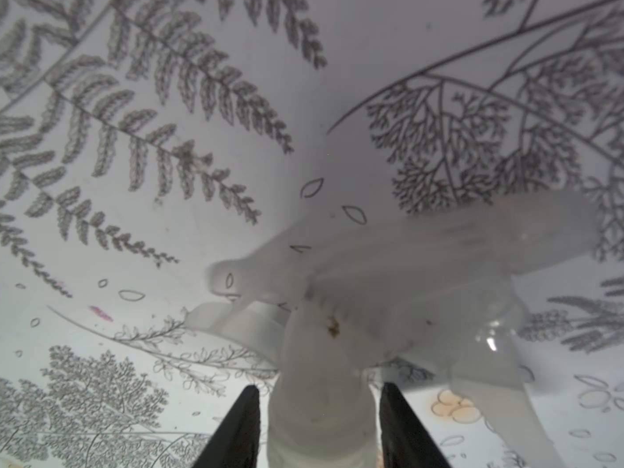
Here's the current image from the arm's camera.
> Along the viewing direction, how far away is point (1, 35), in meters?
0.066
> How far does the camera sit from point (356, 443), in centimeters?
7.6
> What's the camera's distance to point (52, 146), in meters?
0.075
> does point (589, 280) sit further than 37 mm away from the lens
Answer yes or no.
yes
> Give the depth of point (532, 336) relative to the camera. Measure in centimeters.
8.0
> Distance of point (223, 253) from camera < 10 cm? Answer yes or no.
yes
